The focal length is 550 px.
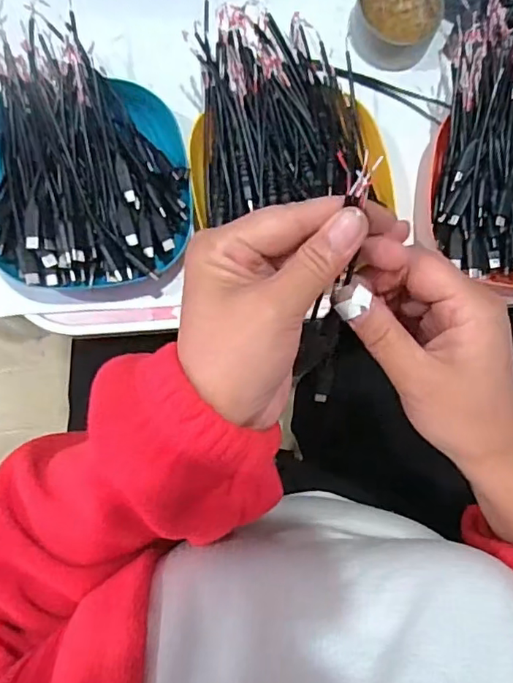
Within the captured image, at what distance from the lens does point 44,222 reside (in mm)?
374

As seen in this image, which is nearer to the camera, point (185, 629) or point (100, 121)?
point (185, 629)

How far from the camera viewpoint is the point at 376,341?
267 mm

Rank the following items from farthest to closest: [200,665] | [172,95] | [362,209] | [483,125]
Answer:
[172,95], [483,125], [362,209], [200,665]

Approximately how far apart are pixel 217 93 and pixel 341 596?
32.5 cm

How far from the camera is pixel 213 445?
0.234m

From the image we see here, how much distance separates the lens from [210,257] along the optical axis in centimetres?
24.6

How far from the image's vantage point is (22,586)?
10.15 inches

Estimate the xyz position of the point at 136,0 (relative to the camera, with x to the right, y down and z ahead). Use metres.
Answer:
(-0.086, -0.249, 0.456)

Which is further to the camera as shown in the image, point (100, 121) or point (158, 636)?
point (100, 121)

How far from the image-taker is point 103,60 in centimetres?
43.8

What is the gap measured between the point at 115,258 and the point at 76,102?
104mm

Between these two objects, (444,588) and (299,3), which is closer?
(444,588)

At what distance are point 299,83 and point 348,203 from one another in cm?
18.7

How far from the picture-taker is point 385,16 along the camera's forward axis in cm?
43.9

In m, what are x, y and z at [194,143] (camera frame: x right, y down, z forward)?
(-0.040, -0.131, 0.397)

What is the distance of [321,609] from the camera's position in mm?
235

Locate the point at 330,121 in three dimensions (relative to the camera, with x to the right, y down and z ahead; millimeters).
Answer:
(52, -146, 392)

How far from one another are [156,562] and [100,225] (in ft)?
0.725

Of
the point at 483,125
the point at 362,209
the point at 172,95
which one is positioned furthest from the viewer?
the point at 172,95

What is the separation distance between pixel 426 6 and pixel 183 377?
1.196ft

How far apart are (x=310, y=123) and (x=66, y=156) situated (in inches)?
6.34

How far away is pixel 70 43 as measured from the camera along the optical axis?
1.285ft
